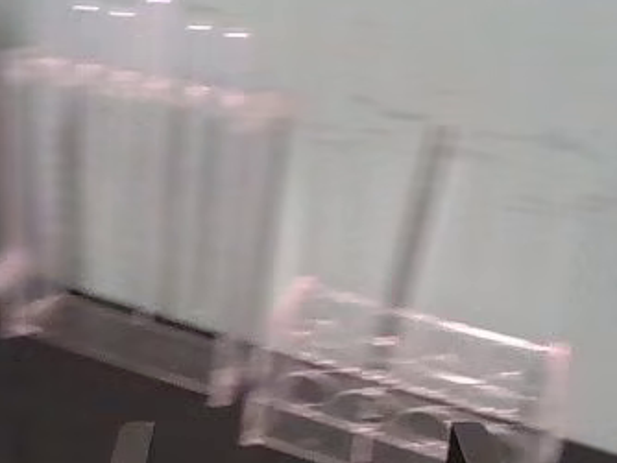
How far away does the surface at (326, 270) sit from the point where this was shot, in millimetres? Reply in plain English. The depth at the surface at (326, 270) is 470 mm.
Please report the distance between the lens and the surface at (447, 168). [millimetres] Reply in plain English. The surface at (447, 168) sits 420 mm from the camera.
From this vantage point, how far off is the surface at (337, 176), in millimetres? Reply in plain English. The surface at (337, 176) sits 443 mm from the camera.
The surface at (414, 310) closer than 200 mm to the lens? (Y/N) N.
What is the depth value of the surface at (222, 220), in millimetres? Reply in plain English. The depth of the surface at (222, 220) is 480 mm.
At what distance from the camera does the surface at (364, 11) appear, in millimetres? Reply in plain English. In camera coordinates, the surface at (364, 11) has a depth of 401 mm.
